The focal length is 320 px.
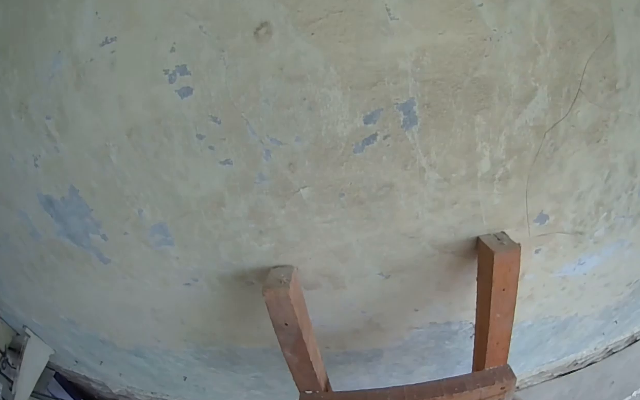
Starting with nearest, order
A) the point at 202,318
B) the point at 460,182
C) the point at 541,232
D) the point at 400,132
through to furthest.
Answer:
the point at 400,132, the point at 460,182, the point at 541,232, the point at 202,318

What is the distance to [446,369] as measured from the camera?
0.79 meters

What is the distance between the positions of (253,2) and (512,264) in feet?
1.32

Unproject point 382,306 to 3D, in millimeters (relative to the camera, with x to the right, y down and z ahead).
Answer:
(102, 182, 508)

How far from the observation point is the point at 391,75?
0.866 feet

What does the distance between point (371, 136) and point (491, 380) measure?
0.39 metres

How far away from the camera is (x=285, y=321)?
38.3cm

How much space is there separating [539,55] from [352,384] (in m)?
0.98

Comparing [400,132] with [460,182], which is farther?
[460,182]

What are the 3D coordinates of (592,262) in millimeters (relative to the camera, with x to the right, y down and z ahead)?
(518, 124, 436)

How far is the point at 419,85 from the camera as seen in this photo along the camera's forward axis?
0.875 feet

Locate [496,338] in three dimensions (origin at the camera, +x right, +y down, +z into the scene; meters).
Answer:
(0.241, 0.201, 0.366)

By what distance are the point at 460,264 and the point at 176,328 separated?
604 mm

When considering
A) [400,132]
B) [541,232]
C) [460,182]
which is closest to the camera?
[400,132]

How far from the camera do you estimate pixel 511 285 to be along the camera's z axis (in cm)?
34.2

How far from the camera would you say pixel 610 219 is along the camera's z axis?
1.161ft

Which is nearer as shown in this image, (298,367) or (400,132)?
(400,132)

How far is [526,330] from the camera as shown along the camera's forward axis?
2.076ft

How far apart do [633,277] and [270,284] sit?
0.89m

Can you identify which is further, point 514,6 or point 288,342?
point 288,342

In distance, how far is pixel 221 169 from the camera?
33.8 cm

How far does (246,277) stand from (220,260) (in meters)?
0.05

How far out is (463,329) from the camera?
58.7cm
